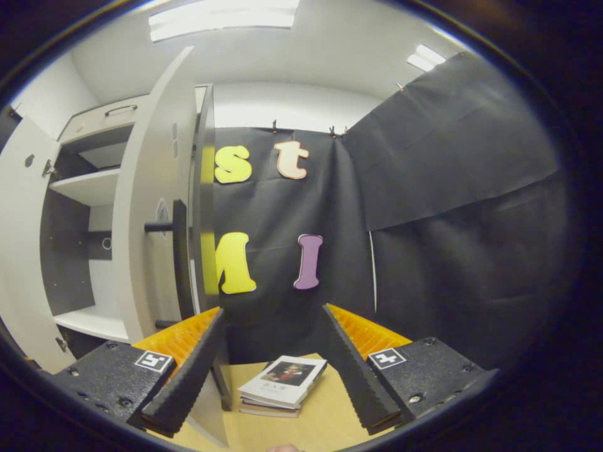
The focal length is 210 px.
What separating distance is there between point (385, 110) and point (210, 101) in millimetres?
869

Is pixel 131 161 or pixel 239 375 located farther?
pixel 239 375

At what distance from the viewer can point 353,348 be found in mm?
86

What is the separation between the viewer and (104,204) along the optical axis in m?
0.46

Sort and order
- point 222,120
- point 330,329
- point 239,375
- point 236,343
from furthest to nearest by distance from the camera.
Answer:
point 222,120 → point 236,343 → point 239,375 → point 330,329

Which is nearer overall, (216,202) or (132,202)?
(132,202)

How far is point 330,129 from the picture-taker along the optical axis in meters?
1.18

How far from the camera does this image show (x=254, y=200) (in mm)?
902

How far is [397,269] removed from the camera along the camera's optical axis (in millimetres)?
854

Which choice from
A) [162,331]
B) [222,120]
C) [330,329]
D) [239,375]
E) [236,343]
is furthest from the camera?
[222,120]

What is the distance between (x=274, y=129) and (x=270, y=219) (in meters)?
0.63

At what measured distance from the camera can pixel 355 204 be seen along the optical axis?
1.02 metres

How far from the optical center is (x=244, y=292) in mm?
798

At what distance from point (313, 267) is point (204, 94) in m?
0.88

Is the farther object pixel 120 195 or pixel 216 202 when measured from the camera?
pixel 216 202

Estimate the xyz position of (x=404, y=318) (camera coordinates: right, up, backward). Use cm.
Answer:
(51.0, -48.0, -77.1)

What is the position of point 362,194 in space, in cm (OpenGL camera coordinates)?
(33.2, 18.9, -104.7)

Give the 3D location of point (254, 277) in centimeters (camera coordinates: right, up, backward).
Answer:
(-19.7, -25.5, -82.7)

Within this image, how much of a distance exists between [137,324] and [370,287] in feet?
3.38

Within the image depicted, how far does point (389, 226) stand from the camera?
2.926 feet

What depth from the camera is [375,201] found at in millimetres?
969

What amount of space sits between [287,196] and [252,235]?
266mm

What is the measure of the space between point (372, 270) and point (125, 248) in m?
1.04
